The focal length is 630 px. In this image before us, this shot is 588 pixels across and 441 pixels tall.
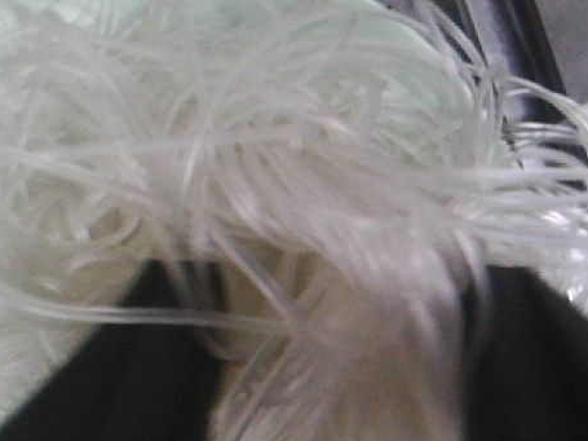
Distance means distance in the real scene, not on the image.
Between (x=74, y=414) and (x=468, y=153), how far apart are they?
0.290 ft

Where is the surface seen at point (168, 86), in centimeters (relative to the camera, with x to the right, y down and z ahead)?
(-2.6, -2.8, 13.2)

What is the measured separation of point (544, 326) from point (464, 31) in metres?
0.09

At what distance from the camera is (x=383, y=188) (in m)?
0.11

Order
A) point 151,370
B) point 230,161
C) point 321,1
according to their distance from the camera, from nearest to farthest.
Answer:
point 151,370 < point 230,161 < point 321,1

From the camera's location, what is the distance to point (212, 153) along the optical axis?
0.388 feet

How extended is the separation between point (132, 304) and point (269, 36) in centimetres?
6.8

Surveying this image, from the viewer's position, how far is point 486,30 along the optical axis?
0.486ft

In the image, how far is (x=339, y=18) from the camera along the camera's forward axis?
138mm

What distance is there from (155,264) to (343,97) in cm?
5.3

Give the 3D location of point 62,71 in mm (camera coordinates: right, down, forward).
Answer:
(-48, -31, 134)

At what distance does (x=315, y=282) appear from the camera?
105 mm

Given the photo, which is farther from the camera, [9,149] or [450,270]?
[9,149]

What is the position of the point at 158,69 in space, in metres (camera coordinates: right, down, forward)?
(-0.029, -0.032, 0.134)

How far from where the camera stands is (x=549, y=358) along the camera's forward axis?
3.47 inches

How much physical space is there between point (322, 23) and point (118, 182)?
2.19 inches

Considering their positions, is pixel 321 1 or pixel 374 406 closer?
pixel 374 406

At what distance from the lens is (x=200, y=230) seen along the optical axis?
0.368 ft

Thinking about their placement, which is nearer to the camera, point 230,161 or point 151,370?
point 151,370

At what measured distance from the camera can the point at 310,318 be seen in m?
0.10

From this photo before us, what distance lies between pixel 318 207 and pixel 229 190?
0.055ft

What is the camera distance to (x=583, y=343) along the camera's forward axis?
0.278 ft

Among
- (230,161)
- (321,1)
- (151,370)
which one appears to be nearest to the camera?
(151,370)
